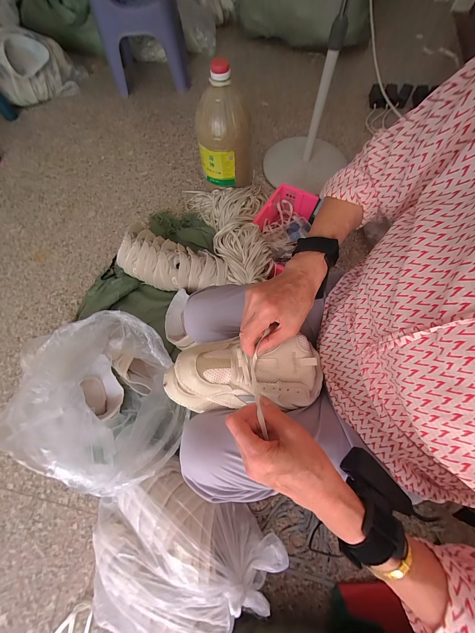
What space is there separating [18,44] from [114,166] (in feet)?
1.675

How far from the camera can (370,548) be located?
0.689 ft

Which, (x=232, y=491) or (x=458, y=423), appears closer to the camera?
(x=458, y=423)

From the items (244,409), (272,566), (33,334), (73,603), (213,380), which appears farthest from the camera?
(33,334)

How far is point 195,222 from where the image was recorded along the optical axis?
1028 mm

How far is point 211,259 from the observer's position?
824 millimetres

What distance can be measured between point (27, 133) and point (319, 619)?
6.654 feet

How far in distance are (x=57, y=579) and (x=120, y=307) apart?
0.736 meters

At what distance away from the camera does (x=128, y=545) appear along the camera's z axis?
0.525 meters

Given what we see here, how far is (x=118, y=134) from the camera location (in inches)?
46.71

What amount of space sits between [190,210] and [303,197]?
0.498 metres

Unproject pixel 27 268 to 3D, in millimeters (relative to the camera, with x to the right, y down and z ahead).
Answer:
(-823, -190, 944)

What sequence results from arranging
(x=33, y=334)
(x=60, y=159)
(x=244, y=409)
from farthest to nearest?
1. (x=60, y=159)
2. (x=33, y=334)
3. (x=244, y=409)

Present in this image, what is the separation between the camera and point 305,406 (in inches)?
14.05

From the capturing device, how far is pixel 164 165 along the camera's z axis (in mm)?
1188

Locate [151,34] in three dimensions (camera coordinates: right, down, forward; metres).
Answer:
(-0.428, -1.404, 1.198)

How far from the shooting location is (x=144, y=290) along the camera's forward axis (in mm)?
889

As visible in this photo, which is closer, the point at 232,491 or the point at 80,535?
the point at 232,491

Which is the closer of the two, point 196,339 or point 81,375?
point 196,339

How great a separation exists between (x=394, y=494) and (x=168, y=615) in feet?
1.724

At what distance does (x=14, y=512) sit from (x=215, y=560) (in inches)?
23.69

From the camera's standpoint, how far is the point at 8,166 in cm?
105.8

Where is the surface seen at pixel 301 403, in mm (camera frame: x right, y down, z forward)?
(94, 128, 354)
